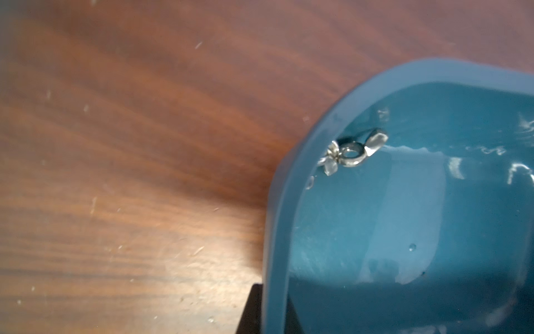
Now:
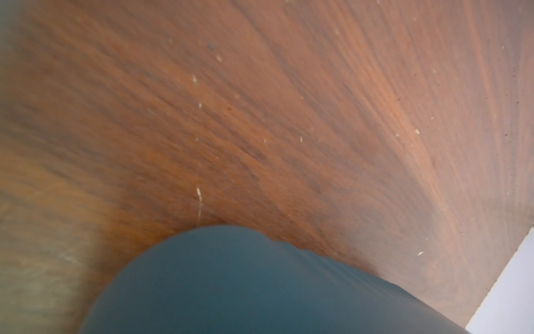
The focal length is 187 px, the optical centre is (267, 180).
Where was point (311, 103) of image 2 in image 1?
[356, 43]
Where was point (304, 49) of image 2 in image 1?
[345, 11]
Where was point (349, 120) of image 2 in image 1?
[385, 46]
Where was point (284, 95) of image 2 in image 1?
[338, 43]
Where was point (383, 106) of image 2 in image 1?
[410, 28]
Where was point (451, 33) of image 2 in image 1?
out of view
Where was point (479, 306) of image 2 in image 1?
out of view
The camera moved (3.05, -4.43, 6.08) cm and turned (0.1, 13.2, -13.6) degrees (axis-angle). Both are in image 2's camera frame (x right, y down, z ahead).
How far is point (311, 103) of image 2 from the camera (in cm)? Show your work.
Match in image 1: (356, 43)
Lens distortion: small, but non-square pixels can throw off triangulation
Depth ≈ 8.2 cm
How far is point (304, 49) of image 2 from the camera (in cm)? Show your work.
Match in image 1: (345, 11)
Lens distortion: small, but non-square pixels can throw off triangulation
Depth ≈ 7.4 cm
